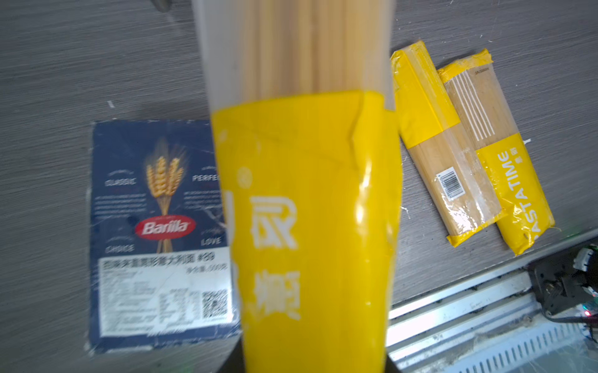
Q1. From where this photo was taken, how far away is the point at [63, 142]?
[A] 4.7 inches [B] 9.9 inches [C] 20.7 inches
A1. [B] 9.9 inches

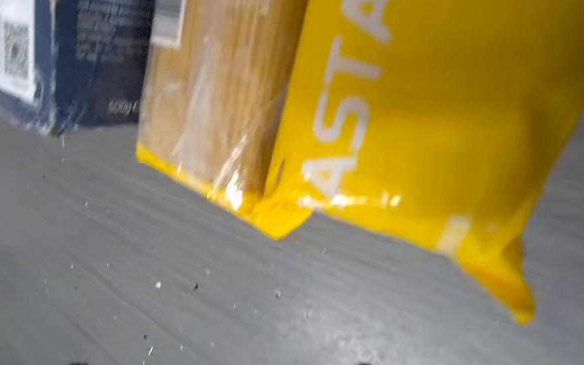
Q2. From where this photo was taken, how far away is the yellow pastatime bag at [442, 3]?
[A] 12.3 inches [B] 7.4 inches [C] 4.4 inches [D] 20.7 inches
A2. [C] 4.4 inches

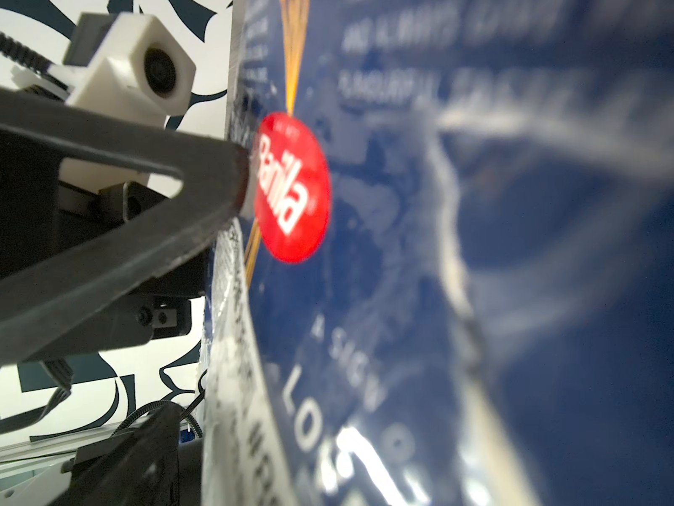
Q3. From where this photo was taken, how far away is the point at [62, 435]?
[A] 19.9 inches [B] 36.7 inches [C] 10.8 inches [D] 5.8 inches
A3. [A] 19.9 inches

